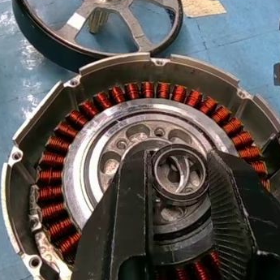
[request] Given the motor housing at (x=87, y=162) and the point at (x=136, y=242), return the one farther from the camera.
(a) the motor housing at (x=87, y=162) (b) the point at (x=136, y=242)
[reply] a
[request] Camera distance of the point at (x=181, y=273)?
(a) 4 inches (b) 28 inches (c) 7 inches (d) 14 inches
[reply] a
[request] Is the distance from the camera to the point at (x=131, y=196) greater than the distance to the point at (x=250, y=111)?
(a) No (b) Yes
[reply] a
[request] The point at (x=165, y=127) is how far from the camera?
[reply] 4 inches.
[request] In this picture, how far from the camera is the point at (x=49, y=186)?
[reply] 4 inches.
